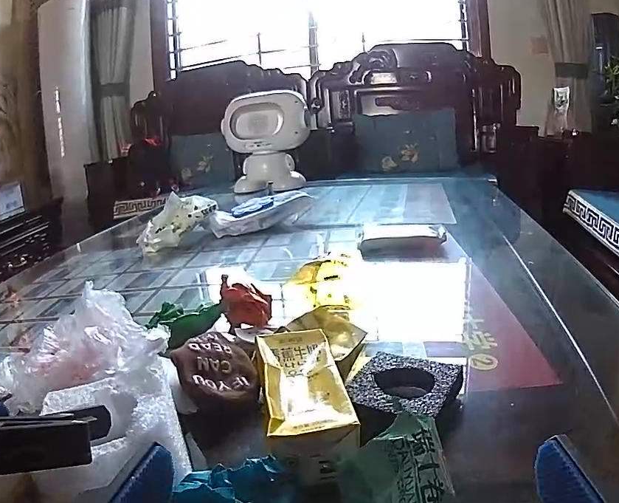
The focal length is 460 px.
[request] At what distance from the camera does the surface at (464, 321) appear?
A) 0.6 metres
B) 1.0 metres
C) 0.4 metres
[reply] C) 0.4 metres
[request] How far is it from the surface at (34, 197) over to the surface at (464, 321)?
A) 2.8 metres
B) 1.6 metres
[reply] A) 2.8 metres
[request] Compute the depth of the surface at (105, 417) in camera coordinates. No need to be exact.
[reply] 0.2 metres
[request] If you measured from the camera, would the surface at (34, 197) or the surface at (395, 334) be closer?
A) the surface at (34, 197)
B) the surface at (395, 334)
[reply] B) the surface at (395, 334)
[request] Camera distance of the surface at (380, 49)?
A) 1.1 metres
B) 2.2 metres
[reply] B) 2.2 metres
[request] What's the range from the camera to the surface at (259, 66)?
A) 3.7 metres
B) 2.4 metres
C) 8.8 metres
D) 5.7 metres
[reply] B) 2.4 metres
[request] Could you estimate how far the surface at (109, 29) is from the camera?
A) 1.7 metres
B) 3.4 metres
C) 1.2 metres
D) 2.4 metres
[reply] D) 2.4 metres
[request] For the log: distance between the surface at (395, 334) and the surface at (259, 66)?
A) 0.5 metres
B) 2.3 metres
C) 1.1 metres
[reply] B) 2.3 metres
